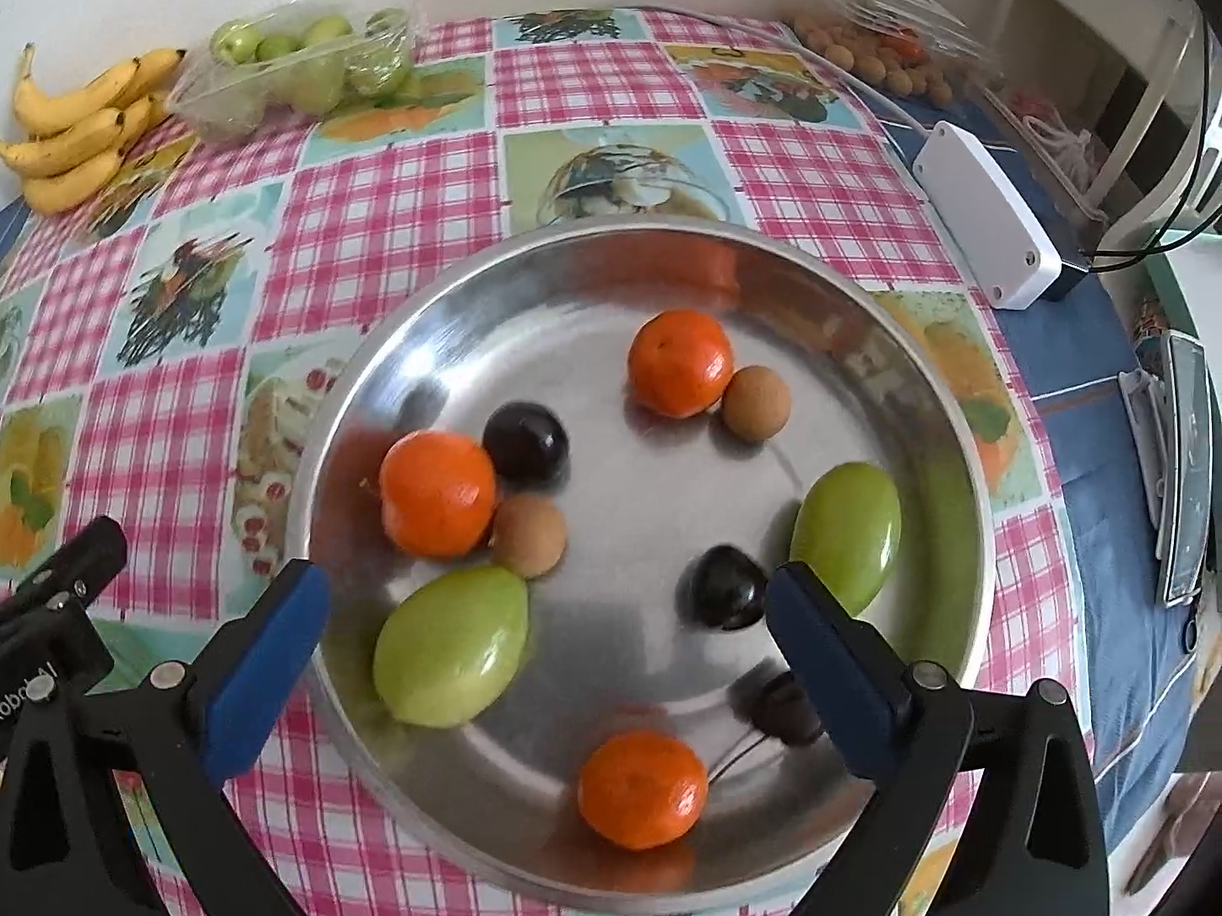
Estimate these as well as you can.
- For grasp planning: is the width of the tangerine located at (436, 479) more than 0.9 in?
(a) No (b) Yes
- b
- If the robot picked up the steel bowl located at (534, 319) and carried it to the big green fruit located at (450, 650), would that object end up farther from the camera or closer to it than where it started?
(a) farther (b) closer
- b
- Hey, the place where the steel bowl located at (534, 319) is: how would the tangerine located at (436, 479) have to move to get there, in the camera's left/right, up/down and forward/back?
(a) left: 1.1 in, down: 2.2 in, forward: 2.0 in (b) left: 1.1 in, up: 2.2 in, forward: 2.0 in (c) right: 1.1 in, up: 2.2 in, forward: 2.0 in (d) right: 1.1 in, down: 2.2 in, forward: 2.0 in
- c
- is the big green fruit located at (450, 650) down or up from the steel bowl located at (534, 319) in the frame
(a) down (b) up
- a
